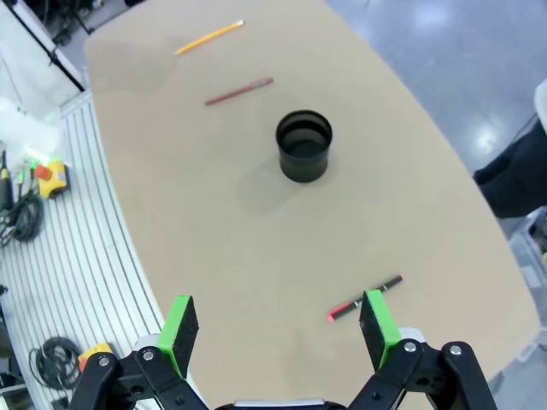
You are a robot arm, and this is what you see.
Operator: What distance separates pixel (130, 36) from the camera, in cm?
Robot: about 66.1 cm
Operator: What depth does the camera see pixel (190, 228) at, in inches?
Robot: about 20.4 in
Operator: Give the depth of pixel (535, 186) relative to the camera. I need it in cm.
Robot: about 74.8 cm
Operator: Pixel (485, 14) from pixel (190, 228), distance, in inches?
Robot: about 111.5 in
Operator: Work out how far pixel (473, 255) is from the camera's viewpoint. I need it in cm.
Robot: about 46.1 cm
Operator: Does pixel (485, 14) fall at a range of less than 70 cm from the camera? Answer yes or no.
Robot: no
